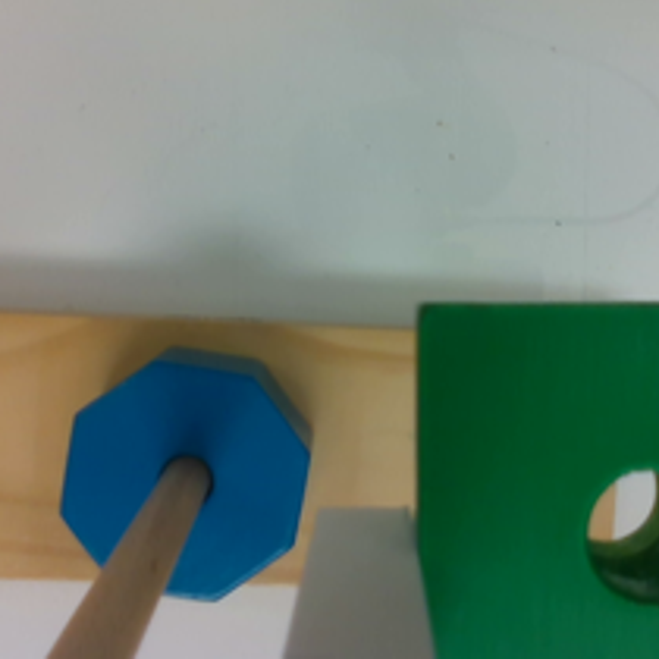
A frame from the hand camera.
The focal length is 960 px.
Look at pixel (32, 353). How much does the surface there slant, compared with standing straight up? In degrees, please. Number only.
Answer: 89
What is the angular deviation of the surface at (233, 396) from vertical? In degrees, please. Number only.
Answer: 85
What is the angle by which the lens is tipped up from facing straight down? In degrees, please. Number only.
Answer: 6
